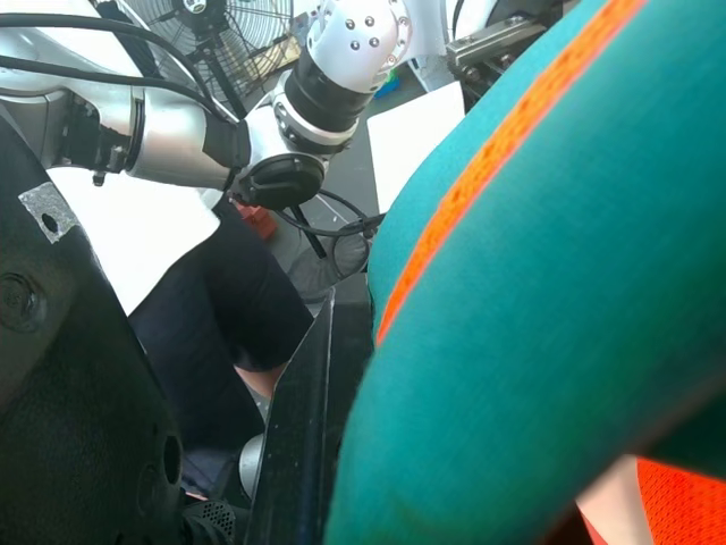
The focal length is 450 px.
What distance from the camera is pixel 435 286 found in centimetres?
6.4

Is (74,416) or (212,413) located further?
(212,413)

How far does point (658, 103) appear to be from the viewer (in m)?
0.050

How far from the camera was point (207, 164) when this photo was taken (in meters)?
0.334

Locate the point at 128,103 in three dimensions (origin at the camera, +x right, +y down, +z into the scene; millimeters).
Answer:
(-150, -110, 291)

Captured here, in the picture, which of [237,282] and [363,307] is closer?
[363,307]

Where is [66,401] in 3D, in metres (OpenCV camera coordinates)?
(-0.124, 0.055, 0.188)

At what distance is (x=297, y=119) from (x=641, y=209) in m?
0.311

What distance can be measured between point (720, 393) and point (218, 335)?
2.027 ft

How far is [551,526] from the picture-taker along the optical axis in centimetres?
5.7

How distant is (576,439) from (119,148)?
12.57 inches

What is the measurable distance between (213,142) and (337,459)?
31.3 cm

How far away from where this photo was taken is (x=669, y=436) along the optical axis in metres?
0.062

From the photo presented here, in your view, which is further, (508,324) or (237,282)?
(237,282)

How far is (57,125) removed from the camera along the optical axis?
0.856ft

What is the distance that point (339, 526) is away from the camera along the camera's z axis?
6.1 centimetres

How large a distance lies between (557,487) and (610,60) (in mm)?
52

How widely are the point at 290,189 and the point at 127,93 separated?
13.2 cm

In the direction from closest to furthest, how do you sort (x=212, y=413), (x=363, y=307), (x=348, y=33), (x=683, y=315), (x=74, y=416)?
1. (x=683, y=315)
2. (x=363, y=307)
3. (x=74, y=416)
4. (x=348, y=33)
5. (x=212, y=413)

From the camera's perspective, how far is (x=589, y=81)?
0.054 m

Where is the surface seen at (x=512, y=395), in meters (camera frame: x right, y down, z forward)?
(0.019, 0.015, 0.055)

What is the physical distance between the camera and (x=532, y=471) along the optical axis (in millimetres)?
54

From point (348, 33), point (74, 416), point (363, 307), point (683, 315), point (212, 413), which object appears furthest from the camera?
point (212, 413)
